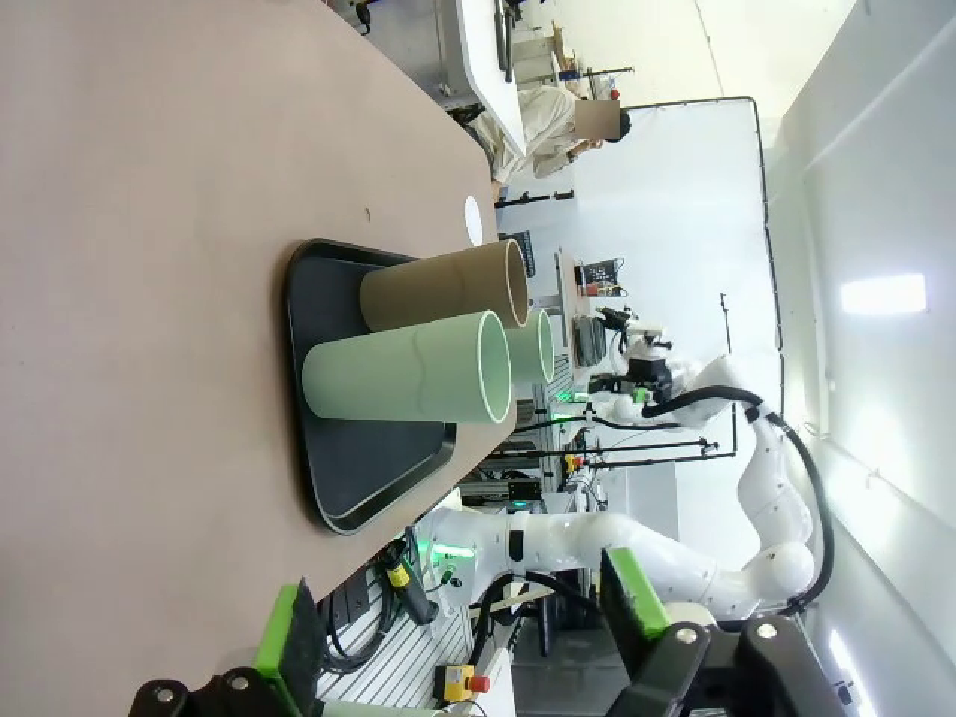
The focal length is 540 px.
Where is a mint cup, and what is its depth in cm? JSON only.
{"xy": [442, 369], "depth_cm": 38.4}
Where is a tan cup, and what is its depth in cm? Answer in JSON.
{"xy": [475, 280], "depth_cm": 48.6}
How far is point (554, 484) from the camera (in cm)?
256.0
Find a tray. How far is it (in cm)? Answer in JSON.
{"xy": [360, 463], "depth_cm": 50.9}
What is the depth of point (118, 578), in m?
0.243
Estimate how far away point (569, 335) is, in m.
2.367
